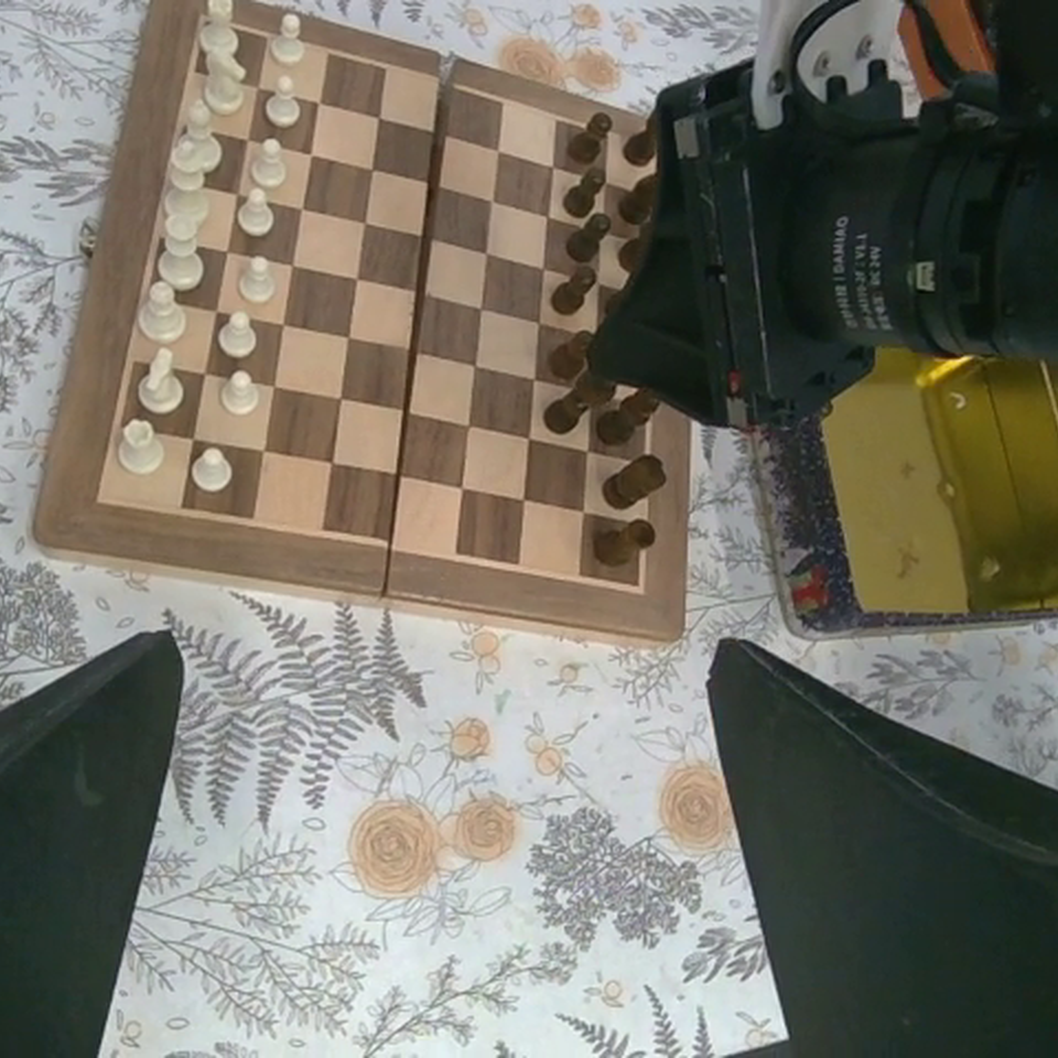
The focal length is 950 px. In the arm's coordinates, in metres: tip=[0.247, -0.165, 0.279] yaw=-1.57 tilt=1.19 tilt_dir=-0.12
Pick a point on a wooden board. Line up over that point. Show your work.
Wooden board: at (508, 512)
Where the gripper would land: (274, 763)
Offset right in the image ~ 0.095 m
Offset up in the image ~ 0.112 m
Image right, in the arm's axes = (cos(yaw), sin(yaw)) = (cos(-1.57), sin(-1.57)) = (0.001, -1.000)
Image up, in the arm's axes = (-sin(yaw), cos(yaw)) = (1.000, 0.001)
Move = offset right * image right + offset up * image up = 0.095 * (0.001, -1.000) + 0.112 * (1.000, 0.001) = (0.112, -0.095) m
Goal = tip + move = (0.247, -0.165) + (0.112, -0.095) = (0.359, -0.260) m
Length of the move = sqrt(0.112**2 + (-0.095)**2) = 0.147 m
Already lined up (within 0.02 m)? 0.147 >= 0.02, so no
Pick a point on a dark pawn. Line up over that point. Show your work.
Dark pawn: at (578, 203)
Where the gripper would land: (274, 763)
Offset right in the image ~ 0.131 m
Offset up in the image ~ 0.277 m
Image right, in the arm's axes = (cos(yaw), sin(yaw)) = (cos(-1.57), sin(-1.57)) = (0.001, -1.000)
Image up, in the arm's axes = (-sin(yaw), cos(yaw)) = (1.000, 0.001)
Move = offset right * image right + offset up * image up = 0.131 * (0.001, -1.000) + 0.277 * (1.000, 0.001) = (0.277, -0.131) m
Goal = tip + move = (0.247, -0.165) + (0.277, -0.131) = (0.524, -0.296) m
Length of the move = sqrt(0.277**2 + (-0.131)**2) = 0.306 m
Already lined up (within 0.02 m)? 0.306 >= 0.02, so no
